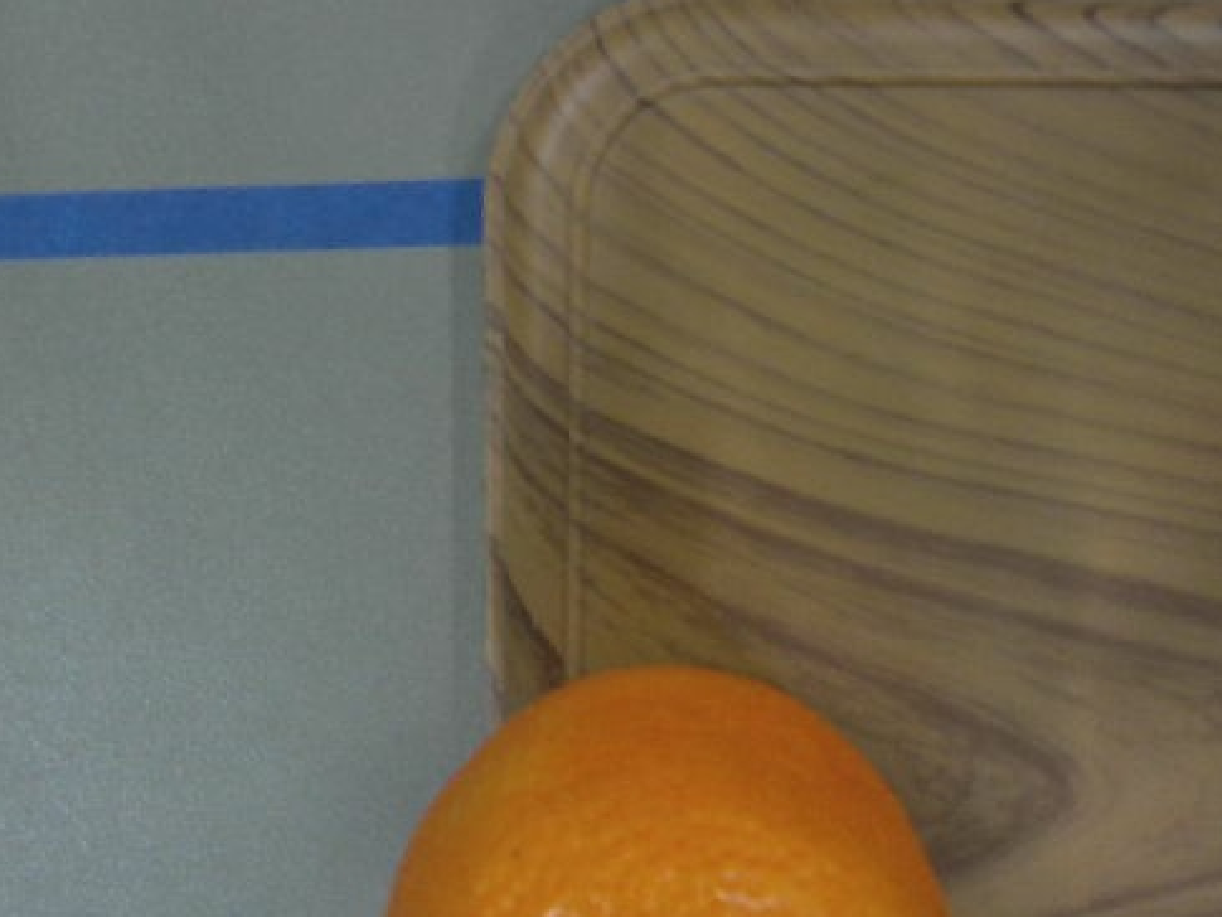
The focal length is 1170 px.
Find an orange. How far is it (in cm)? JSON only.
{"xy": [646, 794], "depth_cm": 12.9}
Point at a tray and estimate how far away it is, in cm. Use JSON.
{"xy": [920, 311], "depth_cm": 15.9}
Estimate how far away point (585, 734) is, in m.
0.138
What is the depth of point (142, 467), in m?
0.179
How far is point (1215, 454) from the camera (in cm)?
15.7
